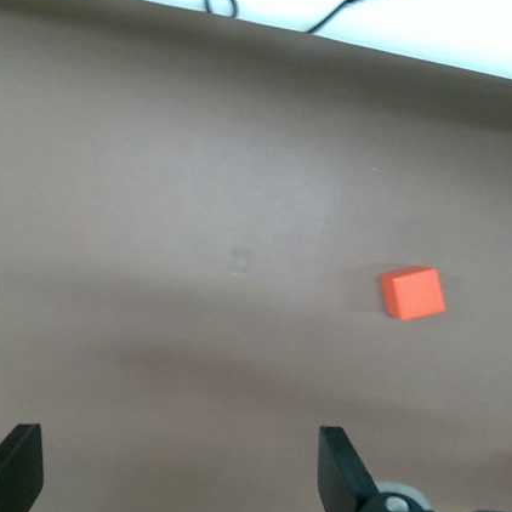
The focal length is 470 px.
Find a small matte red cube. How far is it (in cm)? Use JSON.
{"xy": [410, 289], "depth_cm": 51.8}
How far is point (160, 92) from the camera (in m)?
0.557
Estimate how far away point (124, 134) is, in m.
0.561
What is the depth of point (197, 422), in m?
0.582
